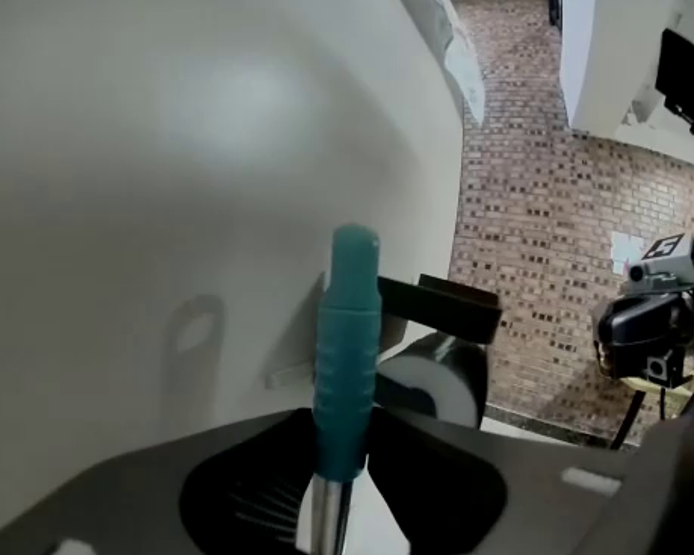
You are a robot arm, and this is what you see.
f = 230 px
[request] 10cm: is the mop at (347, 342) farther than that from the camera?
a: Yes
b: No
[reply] b
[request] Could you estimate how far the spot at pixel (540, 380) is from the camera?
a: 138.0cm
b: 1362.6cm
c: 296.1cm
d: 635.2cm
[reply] a
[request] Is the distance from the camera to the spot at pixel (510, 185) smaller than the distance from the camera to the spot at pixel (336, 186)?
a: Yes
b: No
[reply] b
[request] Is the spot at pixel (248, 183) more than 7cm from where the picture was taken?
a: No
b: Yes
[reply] b
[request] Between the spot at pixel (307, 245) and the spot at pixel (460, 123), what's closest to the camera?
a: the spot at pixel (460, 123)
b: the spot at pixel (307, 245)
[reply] b
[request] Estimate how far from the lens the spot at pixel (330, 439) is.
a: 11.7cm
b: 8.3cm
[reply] b
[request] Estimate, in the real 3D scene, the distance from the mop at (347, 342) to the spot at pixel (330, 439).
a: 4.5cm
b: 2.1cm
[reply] a
